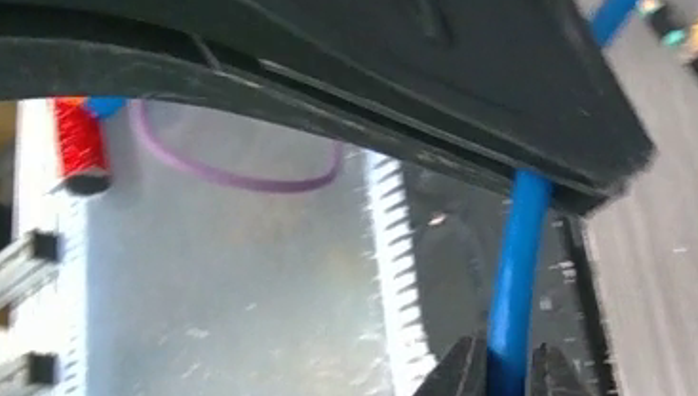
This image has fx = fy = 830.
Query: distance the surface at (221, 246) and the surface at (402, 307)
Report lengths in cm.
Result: Roughly 19.7 cm in a straight line.
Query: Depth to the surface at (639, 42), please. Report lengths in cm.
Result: About 42.3 cm from the camera.
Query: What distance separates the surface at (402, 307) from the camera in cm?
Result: Roughly 49.3 cm.
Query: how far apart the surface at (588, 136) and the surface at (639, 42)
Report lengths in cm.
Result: Close to 32.9 cm.
